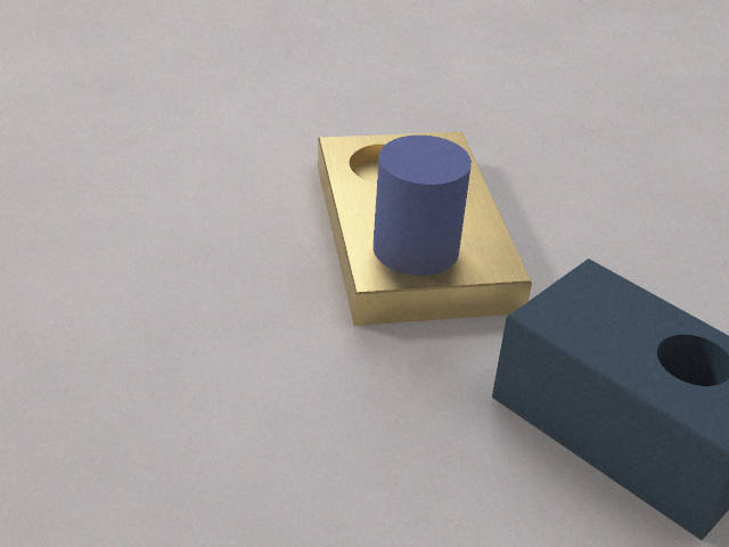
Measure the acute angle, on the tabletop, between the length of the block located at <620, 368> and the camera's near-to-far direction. 48 degrees
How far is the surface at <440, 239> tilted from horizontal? 90 degrees
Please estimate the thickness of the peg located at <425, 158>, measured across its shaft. 3 cm
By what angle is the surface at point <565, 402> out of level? 90 degrees
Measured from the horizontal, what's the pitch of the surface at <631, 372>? 0 degrees
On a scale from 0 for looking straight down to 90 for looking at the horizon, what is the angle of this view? 51 degrees
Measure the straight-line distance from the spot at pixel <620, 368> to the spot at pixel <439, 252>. 7 cm
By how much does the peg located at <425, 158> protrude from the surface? 3 cm
